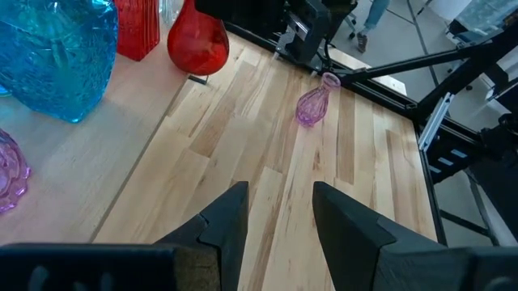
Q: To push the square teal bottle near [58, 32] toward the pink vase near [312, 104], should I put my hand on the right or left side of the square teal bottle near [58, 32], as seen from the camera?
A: left
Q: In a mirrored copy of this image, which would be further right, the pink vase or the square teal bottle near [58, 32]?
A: the square teal bottle
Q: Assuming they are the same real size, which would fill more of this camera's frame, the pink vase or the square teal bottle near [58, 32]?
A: the square teal bottle
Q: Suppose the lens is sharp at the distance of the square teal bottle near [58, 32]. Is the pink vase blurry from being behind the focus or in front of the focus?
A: behind the focus
